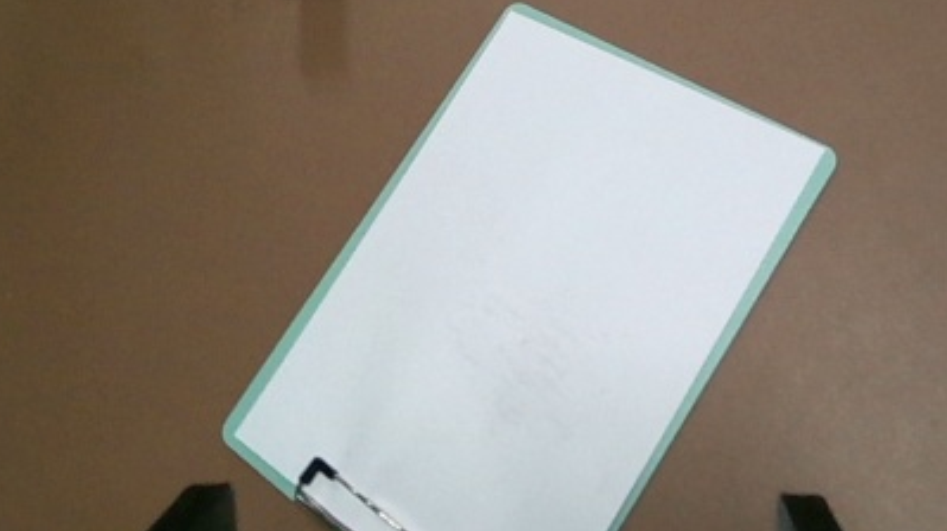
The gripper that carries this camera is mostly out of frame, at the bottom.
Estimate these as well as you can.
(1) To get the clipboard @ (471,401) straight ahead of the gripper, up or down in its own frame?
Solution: Down.
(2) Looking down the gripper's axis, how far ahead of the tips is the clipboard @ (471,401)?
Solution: 31.4 cm.
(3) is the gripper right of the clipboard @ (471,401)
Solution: Yes.
